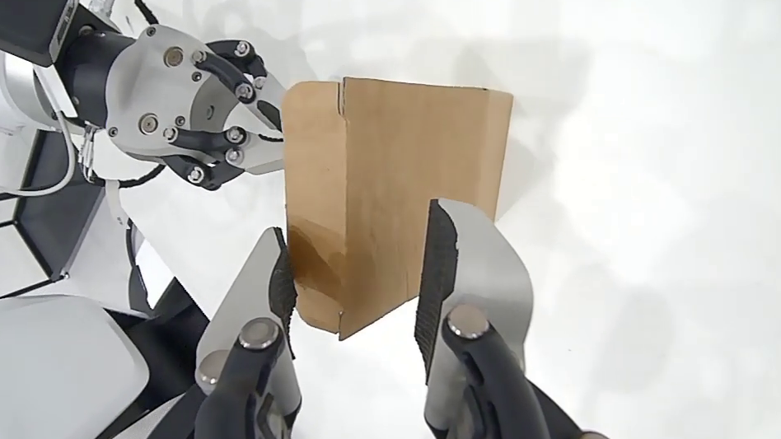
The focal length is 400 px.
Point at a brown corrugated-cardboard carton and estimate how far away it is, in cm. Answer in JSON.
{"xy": [371, 151], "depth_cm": 12.3}
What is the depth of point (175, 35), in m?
0.21
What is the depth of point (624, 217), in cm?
22.2
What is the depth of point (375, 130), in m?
0.12
